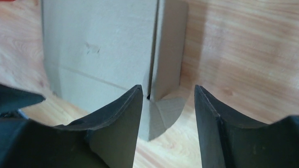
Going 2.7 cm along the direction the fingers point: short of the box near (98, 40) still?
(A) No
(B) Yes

B

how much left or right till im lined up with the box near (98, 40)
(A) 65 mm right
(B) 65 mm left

B

